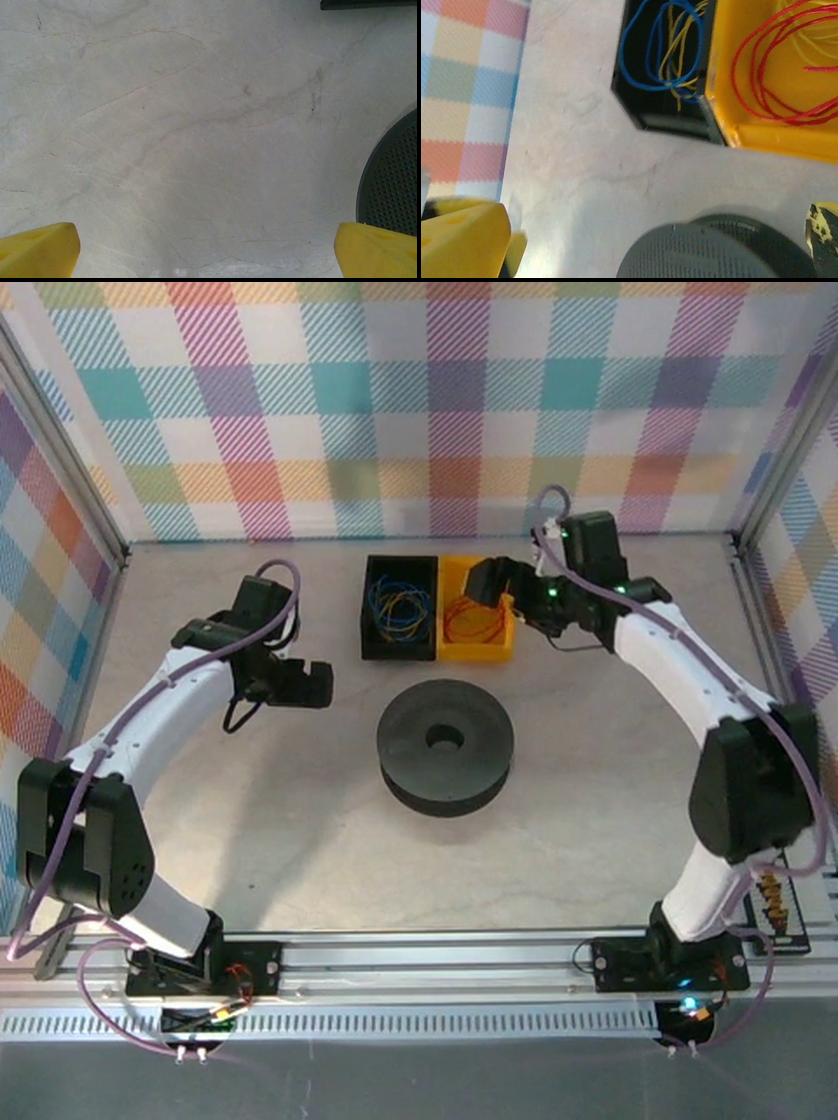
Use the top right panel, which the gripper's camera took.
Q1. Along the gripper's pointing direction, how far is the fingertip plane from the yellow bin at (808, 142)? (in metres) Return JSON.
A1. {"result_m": 0.114}

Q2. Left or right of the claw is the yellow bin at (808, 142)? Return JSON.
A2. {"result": "right"}

